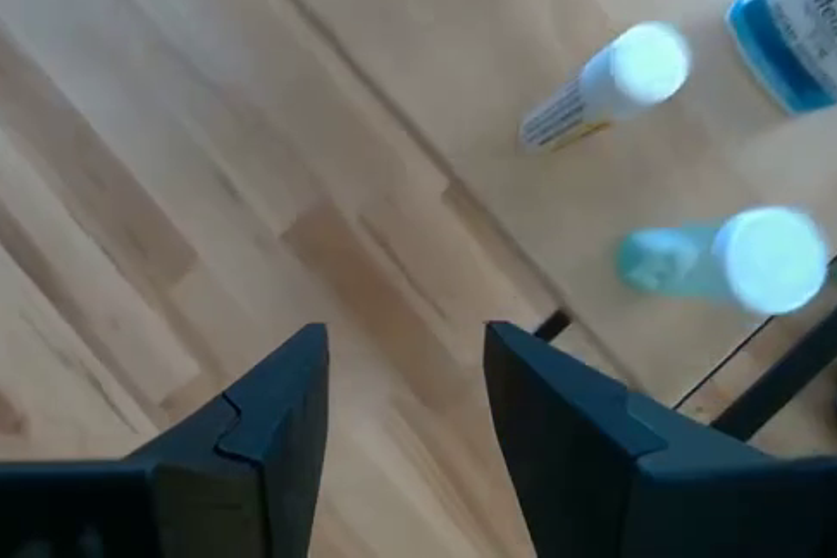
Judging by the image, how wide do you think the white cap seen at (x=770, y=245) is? 2.7 centimeters
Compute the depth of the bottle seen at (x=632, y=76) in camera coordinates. 12.6 centimeters
